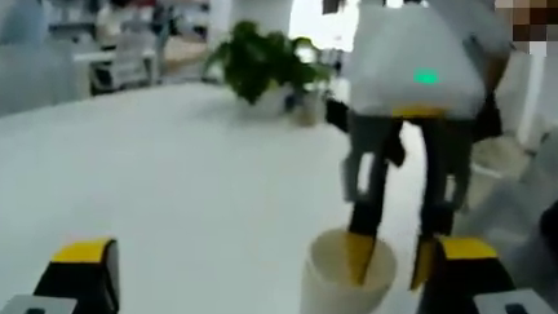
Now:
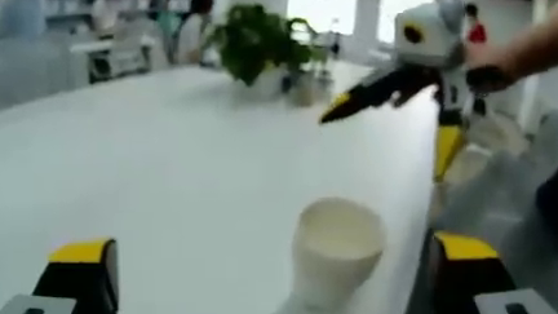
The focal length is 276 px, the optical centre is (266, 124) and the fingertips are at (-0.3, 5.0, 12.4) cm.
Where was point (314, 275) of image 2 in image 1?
[324, 305]
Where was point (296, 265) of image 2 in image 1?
[305, 291]
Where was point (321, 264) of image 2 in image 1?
[332, 296]
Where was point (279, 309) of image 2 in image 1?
out of view
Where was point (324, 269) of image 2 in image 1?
[335, 300]
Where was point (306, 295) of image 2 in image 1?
out of view
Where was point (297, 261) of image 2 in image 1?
[306, 288]
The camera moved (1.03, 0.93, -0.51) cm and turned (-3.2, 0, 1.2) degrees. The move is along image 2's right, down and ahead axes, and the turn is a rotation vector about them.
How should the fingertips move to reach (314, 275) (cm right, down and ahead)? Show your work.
Same point in image 1: (324, 305)
Lens distortion: too large to triangulate
Estimated depth: about 18.3 cm
Right of the camera: about 3.6 cm
Down from the camera: about 11.4 cm
From the fingertips = (right, down, depth) - fingertips = (3.6, 11.4, 18.3) - (-0.3, 5.0, 12.4) = (3.9, 6.4, 5.9) cm
Would closing now pinch that exact spot? no
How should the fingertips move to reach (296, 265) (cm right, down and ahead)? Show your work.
Same point in image 1: (305, 291)
Lens distortion: too large to triangulate
Estimated depth: about 19.9 cm
Right of the camera: about 2.4 cm
Down from the camera: about 11.2 cm
From the fingertips = (right, down, depth) - fingertips = (2.4, 11.2, 19.9) - (-0.3, 5.0, 12.4) = (2.7, 6.2, 7.5) cm
Would closing now pinch that exact spot? no
